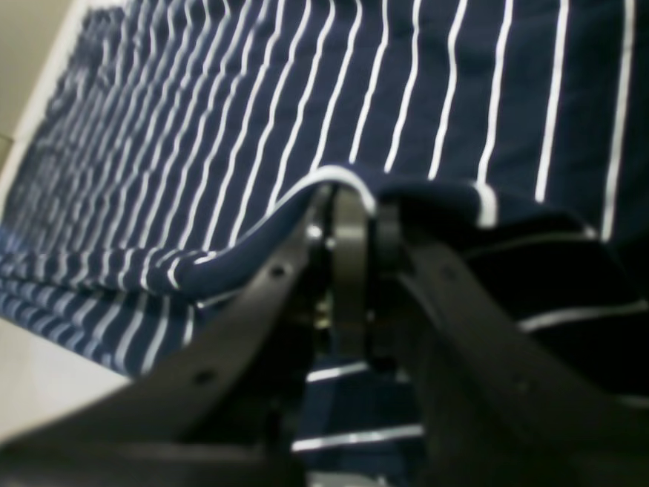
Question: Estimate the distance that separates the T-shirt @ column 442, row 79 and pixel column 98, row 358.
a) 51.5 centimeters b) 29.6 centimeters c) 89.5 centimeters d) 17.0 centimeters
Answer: b) 29.6 centimeters

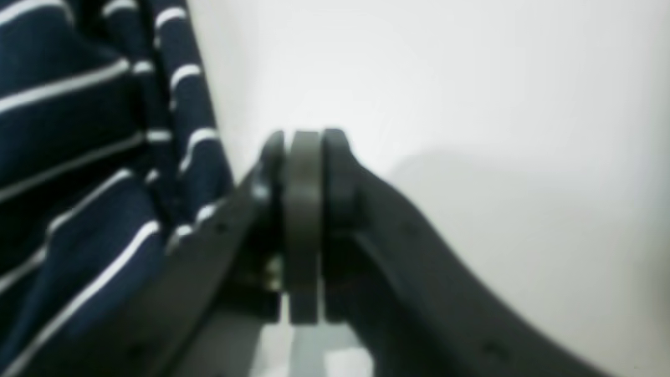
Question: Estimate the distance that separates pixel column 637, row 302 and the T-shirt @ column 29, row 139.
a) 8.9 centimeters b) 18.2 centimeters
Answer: b) 18.2 centimeters

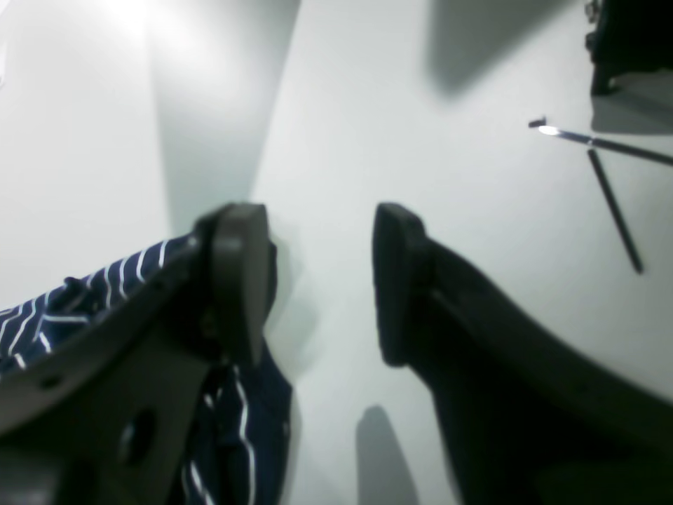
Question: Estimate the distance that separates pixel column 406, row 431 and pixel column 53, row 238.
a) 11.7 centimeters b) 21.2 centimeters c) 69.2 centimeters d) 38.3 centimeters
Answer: d) 38.3 centimeters

